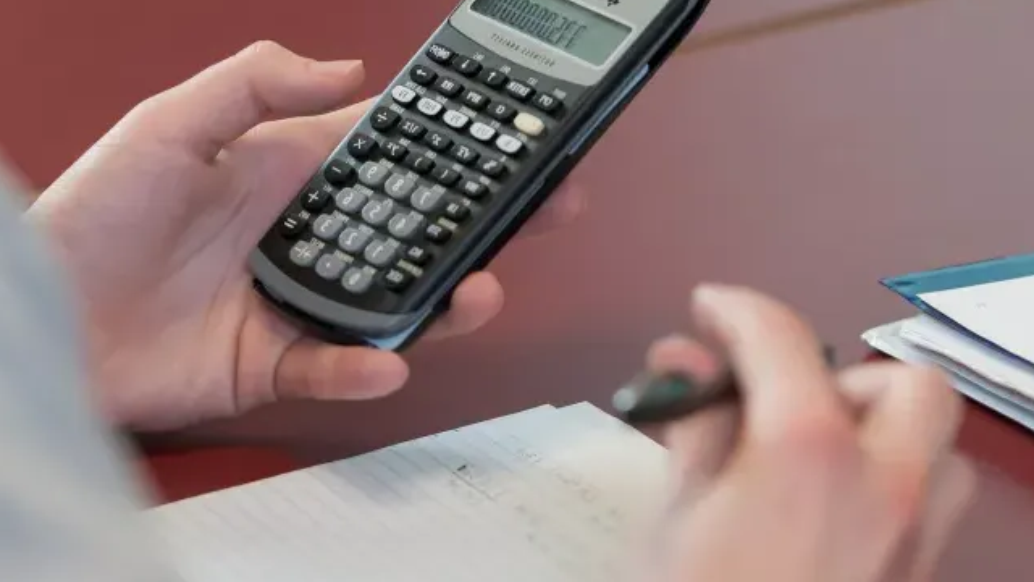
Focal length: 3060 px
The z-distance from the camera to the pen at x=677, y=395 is 34.6 inches.
